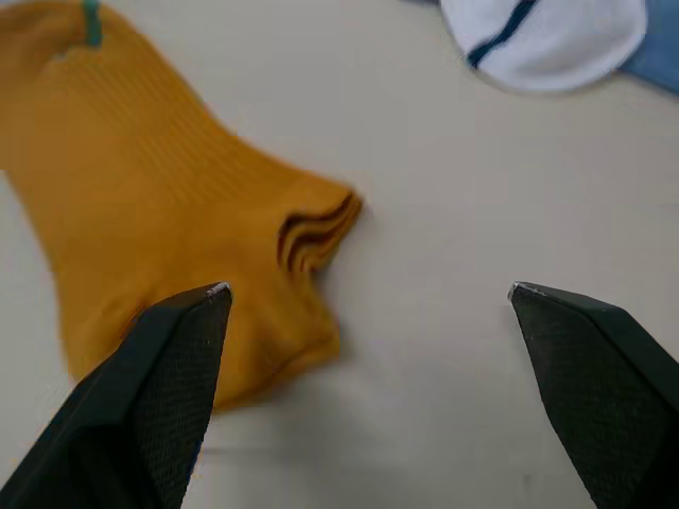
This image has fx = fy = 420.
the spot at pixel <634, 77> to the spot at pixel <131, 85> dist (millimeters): 216
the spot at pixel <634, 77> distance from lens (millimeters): 168
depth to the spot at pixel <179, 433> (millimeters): 70
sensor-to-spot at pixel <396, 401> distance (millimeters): 111
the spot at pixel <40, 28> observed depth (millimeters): 207
